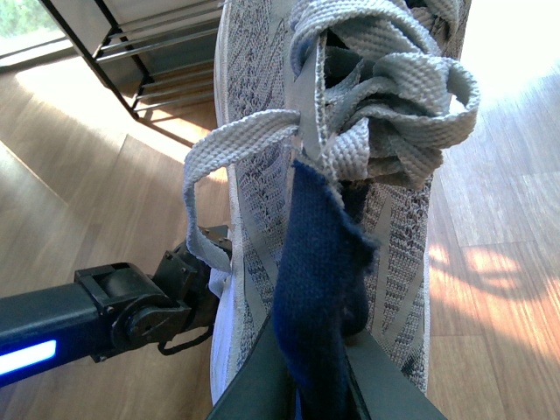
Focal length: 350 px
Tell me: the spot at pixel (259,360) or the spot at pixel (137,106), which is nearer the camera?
spot at pixel (259,360)
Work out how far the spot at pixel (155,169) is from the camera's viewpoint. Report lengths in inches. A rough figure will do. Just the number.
33
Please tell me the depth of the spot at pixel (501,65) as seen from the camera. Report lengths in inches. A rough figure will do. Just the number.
32
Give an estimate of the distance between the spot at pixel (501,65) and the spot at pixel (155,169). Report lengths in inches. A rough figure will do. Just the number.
34
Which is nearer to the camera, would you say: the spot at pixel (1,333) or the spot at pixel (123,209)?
spot at pixel (1,333)
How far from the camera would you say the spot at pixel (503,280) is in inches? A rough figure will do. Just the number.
21
